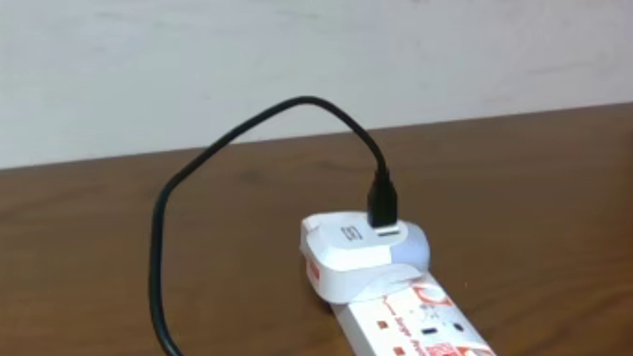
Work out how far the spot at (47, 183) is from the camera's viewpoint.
54.5 centimetres
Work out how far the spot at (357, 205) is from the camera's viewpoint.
51.6 centimetres
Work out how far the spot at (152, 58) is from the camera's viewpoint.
57.1 centimetres
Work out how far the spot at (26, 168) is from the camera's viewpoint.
57.5 centimetres
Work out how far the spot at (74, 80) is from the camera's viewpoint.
55.7 centimetres
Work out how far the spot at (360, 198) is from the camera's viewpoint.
53.0 centimetres
